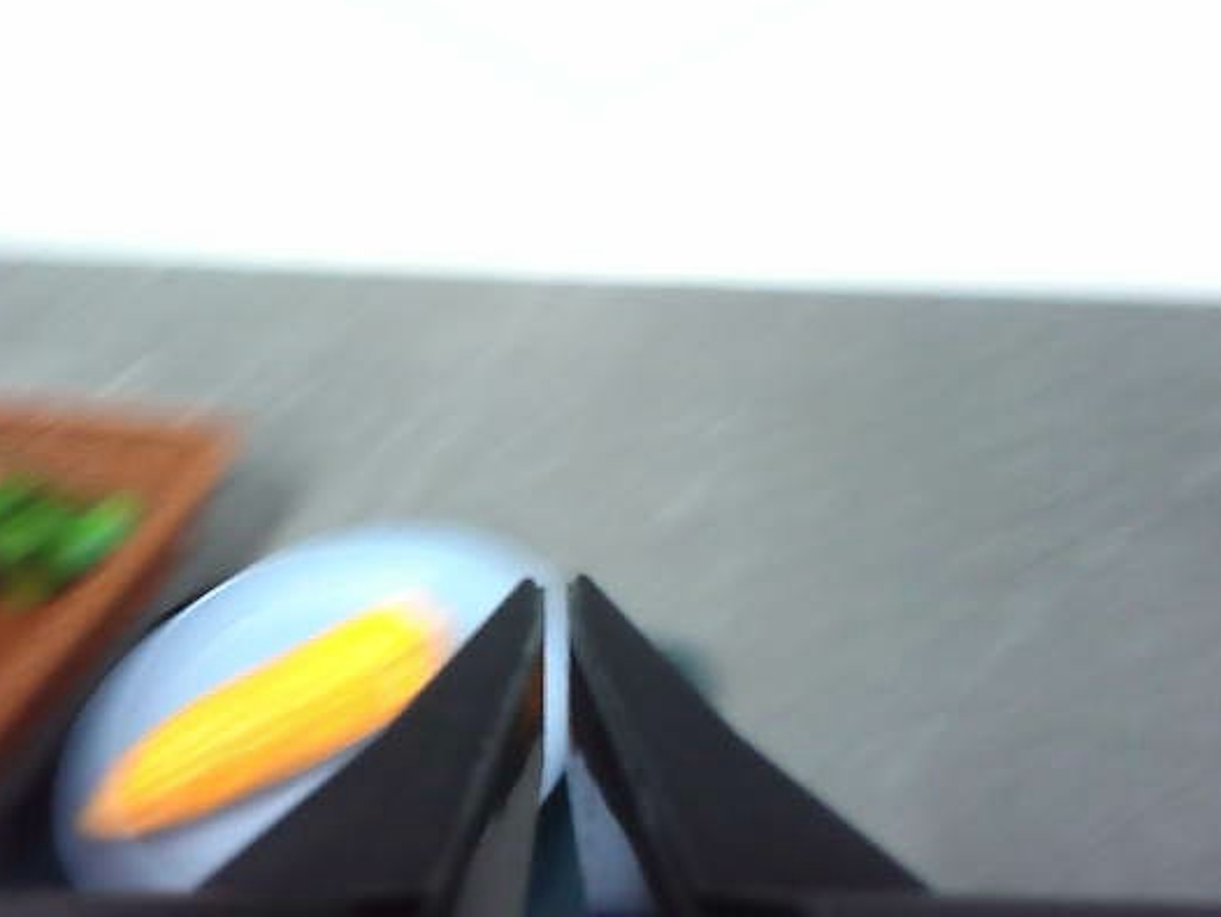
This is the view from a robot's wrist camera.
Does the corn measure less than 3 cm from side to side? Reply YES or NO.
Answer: NO
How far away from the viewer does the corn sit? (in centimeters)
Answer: 40.7 cm
